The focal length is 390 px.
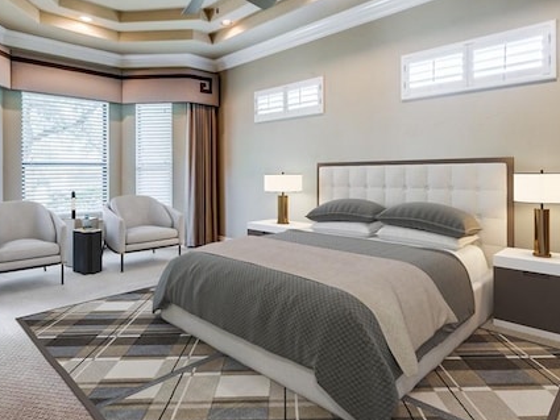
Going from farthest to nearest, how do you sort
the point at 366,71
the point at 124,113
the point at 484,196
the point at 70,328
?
the point at 124,113 > the point at 366,71 > the point at 484,196 > the point at 70,328

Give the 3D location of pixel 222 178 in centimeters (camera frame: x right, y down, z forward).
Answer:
(-99, -53, 636)

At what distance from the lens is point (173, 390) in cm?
219

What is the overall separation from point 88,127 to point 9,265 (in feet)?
9.02

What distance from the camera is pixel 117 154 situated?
235 inches

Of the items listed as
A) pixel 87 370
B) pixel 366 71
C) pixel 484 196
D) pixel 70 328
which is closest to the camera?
pixel 87 370

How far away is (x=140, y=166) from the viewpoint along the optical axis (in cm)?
605

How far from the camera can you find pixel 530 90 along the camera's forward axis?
3483mm

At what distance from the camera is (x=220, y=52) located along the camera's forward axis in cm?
573

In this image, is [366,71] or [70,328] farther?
[366,71]

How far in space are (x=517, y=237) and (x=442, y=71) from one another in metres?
1.67

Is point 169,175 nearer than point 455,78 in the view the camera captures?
No

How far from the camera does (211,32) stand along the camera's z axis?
5.36 metres

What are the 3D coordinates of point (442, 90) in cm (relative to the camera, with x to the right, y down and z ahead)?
(155, -117, 393)

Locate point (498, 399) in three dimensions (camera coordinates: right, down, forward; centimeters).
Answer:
(113, 99, 228)

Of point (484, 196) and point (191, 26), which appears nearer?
point (484, 196)

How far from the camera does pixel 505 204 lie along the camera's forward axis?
3625 millimetres

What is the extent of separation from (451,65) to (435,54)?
191 mm

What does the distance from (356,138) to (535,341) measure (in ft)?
8.26

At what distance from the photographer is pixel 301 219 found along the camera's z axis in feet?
17.2

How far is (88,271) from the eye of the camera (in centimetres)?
449

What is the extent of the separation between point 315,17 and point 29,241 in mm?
4143

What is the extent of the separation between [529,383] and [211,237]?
461cm
